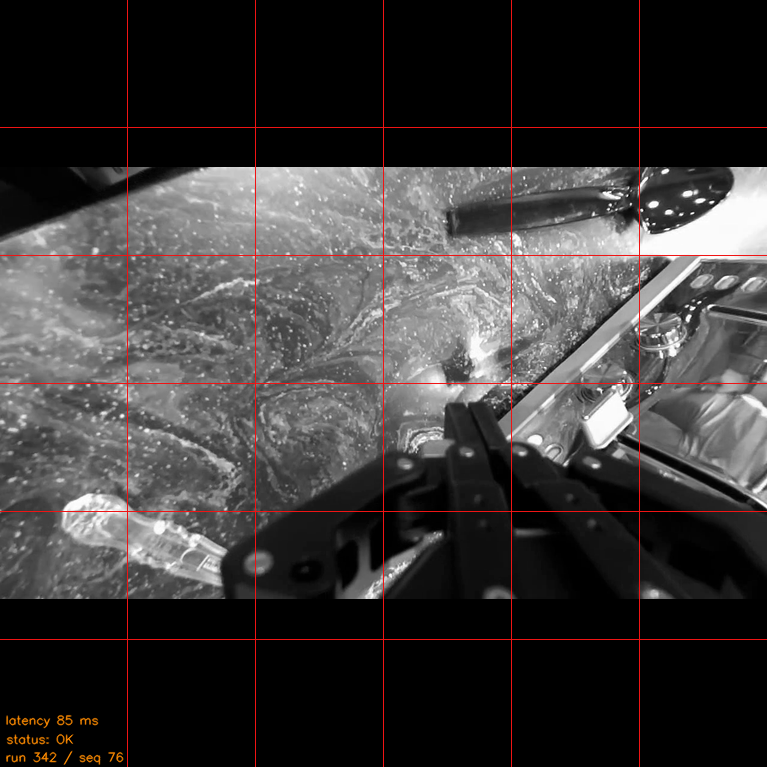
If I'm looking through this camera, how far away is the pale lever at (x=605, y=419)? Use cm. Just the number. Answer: 25.6
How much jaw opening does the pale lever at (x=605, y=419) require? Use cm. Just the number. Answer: 3.1
